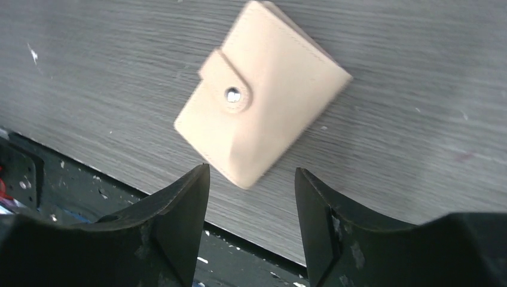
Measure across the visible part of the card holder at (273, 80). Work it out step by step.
Actual size ≈ 10.6 cm
Edges: (198, 152), (306, 34)
Size in the image = sqrt((306 - 198)^2 + (152 - 34)^2) = 160 px
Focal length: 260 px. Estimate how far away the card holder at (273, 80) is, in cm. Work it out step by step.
Distance from the camera = focal length * actual size / size in the image = 260 * 10.6 / 160 = 17.2 cm
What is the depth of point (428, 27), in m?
0.140
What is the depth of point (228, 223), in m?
0.217
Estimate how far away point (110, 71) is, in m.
0.236
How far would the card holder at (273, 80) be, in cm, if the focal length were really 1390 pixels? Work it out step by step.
Distance from the camera = focal length * actual size / size in the image = 1390 * 10.6 / 160 = 92.1 cm
